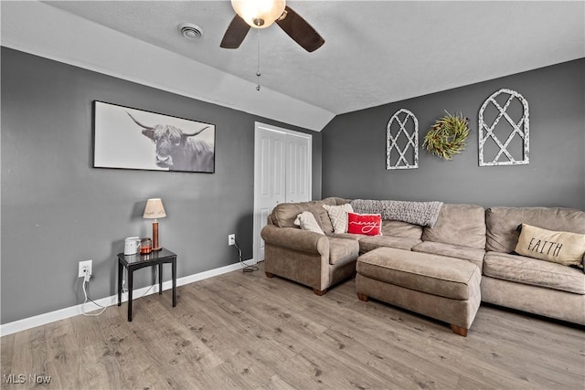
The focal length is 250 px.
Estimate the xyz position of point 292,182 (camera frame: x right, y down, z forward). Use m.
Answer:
(-0.01, -0.22, 4.22)

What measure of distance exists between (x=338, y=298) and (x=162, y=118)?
267 cm

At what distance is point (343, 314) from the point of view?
2189mm

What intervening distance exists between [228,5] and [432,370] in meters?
2.78

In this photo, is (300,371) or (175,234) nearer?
(300,371)

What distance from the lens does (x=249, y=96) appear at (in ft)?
10.6

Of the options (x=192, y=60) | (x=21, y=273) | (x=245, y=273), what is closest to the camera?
(x=21, y=273)

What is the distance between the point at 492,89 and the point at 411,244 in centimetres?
211

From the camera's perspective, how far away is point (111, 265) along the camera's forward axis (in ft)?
7.72

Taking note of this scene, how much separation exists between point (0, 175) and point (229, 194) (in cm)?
200

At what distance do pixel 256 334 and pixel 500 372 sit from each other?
62.9 inches

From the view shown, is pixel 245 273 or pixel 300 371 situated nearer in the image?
pixel 300 371

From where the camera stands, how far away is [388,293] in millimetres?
2221

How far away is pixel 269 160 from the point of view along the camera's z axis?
12.5 ft

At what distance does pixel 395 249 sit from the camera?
252 centimetres

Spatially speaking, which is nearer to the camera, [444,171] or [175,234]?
[175,234]

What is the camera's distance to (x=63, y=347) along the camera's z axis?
1729mm

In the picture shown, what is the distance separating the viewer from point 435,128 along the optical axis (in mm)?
3340

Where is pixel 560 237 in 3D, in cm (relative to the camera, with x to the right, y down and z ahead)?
(241, 39, 220)

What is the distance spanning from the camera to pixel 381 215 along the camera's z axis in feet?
11.5

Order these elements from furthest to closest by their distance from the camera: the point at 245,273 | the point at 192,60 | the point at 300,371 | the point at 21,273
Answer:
the point at 245,273 > the point at 192,60 > the point at 21,273 > the point at 300,371

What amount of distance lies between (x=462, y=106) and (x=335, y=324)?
10.2 ft

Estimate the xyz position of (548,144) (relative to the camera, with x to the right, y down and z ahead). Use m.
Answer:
(2.79, -0.55, 2.67)
